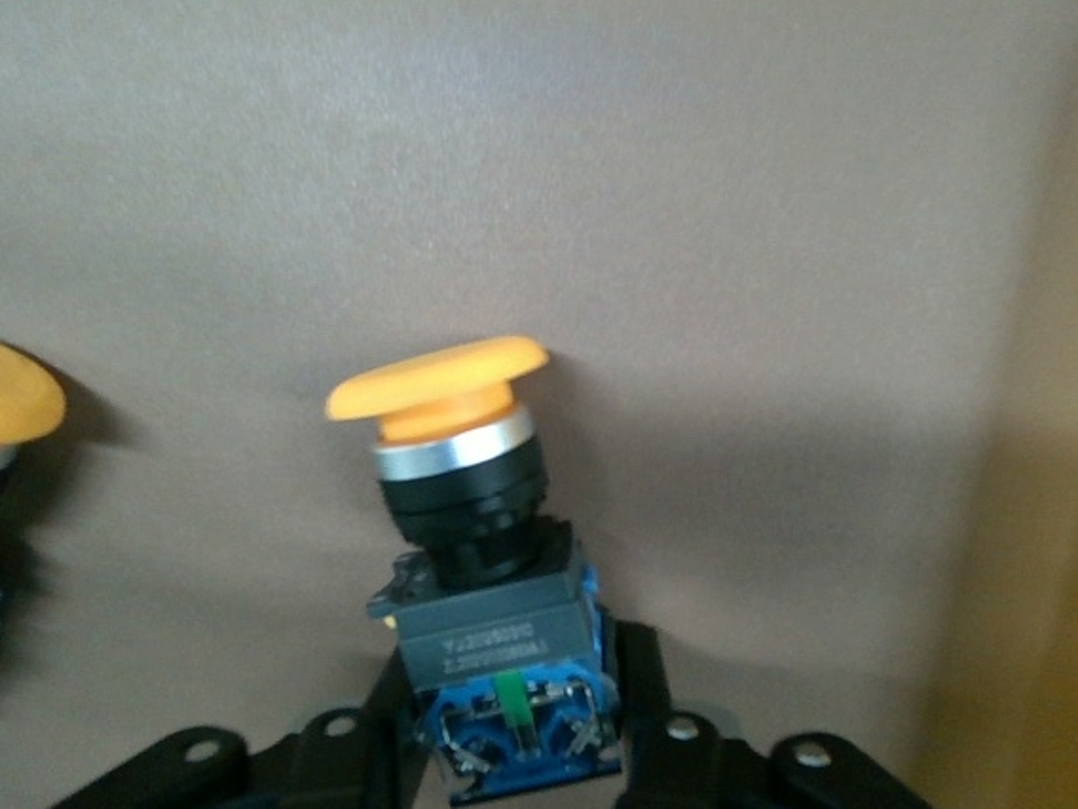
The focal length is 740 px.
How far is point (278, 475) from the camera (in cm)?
15.5
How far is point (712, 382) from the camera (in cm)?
15.1
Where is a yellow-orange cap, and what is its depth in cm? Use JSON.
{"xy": [441, 394], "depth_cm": 12.4}
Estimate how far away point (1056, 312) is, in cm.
14.6
